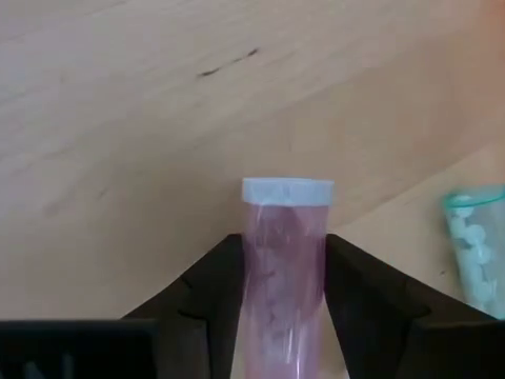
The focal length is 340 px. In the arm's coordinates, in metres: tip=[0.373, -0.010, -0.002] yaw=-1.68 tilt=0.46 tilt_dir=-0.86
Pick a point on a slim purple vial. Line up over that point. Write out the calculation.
Slim purple vial: pixel (283, 290)
Going straight down, the gripper lands at: (278, 253)
Error right in the image ≈ -0.003 m
Error up in the image ≈ -0.009 m
Image right, in the arm's axes = (cos(yaw), sin(yaw)) = (cos(-1.68), sin(-1.68)) = (-0.109, -0.994)
Image up, in the arm's axes = (-sin(yaw), cos(yaw)) = (0.994, -0.109)
Move = error right × image right + error up × image up = -0.003 × (-0.109, -0.994) + (-0.009) × (0.994, -0.109) = (-0.009, 0.004) m
Goal = tip + move = (0.373, -0.010) + (-0.009, 0.004) = (0.364, -0.006) m
Distance to move = √((-0.009)² + 0.004²) = 0.010 m
Lined up to begin with (within 0.02 m)? 0.010 < 0.02, so yes
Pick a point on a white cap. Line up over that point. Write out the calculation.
White cap: pixel (287, 190)
Going straight down, the gripper lands at: (278, 253)
Error right in the image ≈ -0.002 m
Error up in the image ≈ 0.020 m
Image right, in the arm's axes = (cos(yaw), sin(yaw)) = (cos(-1.68), sin(-1.68)) = (-0.109, -0.994)
Image up, in the arm's axes = (-sin(yaw), cos(yaw)) = (0.994, -0.109)
Move = error right × image right + error up × image up = -0.002 × (-0.109, -0.994) + 0.020 × (0.994, -0.109) = (0.020, 0.000) m
Goal = tip + move = (0.373, -0.010) + (0.020, 0.000) = (0.393, -0.010) m
Distance to move = √(0.020² + 0.000²) = 0.02000 m
Lined up to begin with (within 0.02 m)? 0.02000 ≥ 0.02, so no
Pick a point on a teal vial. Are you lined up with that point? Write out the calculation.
Teal vial: pixel (485, 258)
Going straight down, the gripper lands at: (278, 253)
Error right in the image ≈ 0.080 m
Error up in the image ≈ -0.006 m
Image right, in the arm's axes = (cos(yaw), sin(yaw)) = (cos(-1.68), sin(-1.68)) = (-0.109, -0.994)
Image up, in the arm's axes = (-sin(yaw), cos(yaw)) = (0.994, -0.109)
Move = error right × image right + error up × image up = 0.080 × (-0.109, -0.994) + (-0.006) × (0.994, -0.109) = (-0.015, -0.079) m
Goal = tip + move = (0.373, -0.010) + (-0.015, -0.079) = (0.358, -0.089) m
Distance to move = √((-0.015)² + (-0.079)²) = 0.080 m
Lined up (within 0.02 m)? 0.080 ≥ 0.02, so no
